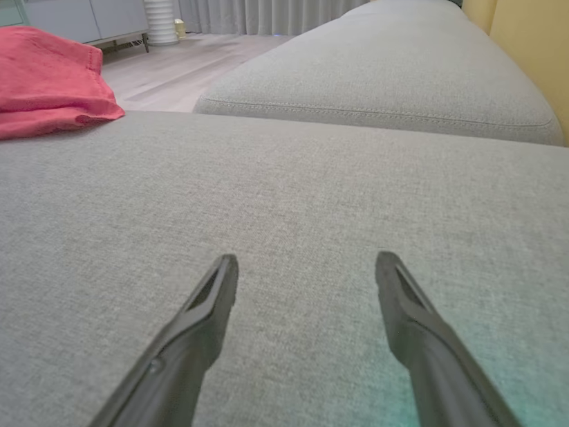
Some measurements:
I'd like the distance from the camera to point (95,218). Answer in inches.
7.0
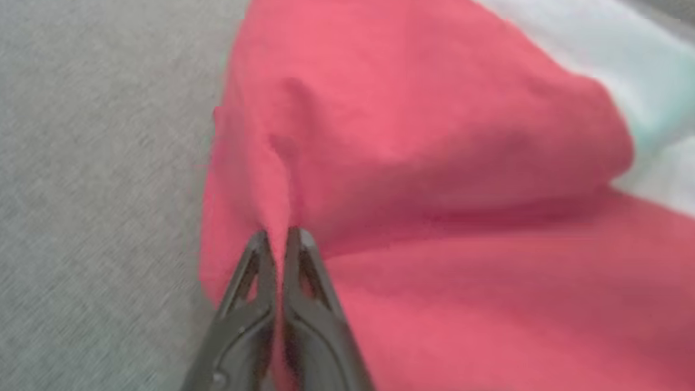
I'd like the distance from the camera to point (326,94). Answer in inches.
5.2
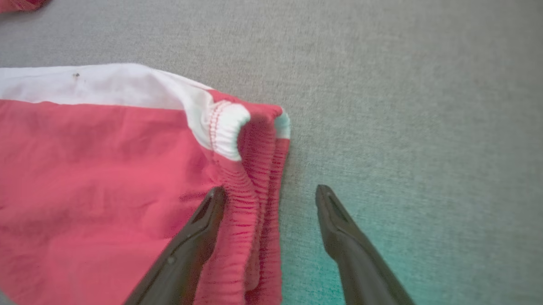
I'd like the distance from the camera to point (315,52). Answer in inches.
6.3
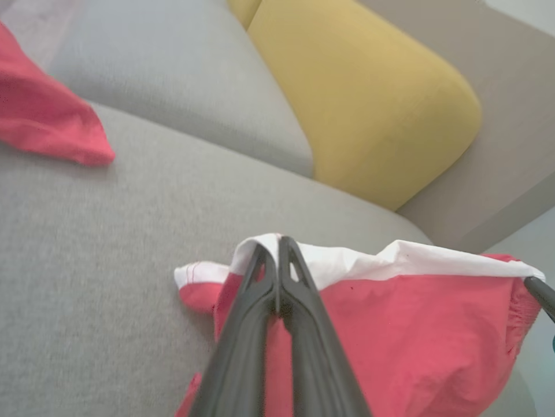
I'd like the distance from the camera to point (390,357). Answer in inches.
7.9
